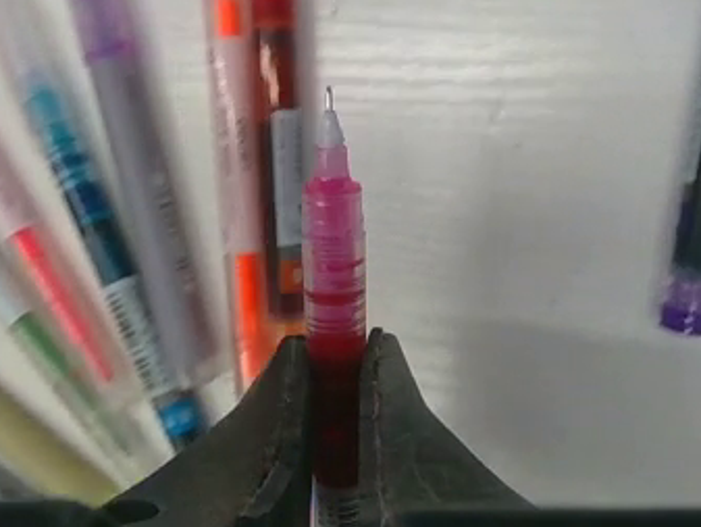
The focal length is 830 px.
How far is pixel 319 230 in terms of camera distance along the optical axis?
0.458 ft

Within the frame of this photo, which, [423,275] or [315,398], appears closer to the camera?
[315,398]

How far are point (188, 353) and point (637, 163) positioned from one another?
0.362ft

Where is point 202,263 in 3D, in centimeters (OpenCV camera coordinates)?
(-3.5, 0.0, 19.9)

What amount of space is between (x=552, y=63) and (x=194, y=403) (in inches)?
4.55

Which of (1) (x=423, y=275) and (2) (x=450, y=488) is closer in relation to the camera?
(2) (x=450, y=488)

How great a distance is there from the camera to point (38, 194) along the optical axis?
0.217m

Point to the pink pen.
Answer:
[331,234]

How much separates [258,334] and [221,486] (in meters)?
0.107

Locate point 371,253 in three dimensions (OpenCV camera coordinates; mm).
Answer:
(5, -2, 183)

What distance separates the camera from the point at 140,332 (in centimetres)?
20.2

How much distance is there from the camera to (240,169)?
0.608 ft

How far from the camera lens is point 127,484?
21.8 centimetres

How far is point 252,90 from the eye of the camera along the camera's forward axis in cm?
18.4

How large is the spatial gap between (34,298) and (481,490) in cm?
16.9

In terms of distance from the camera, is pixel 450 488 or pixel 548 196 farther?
pixel 548 196

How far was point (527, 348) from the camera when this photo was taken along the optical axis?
17.2 cm

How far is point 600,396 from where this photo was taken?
168mm
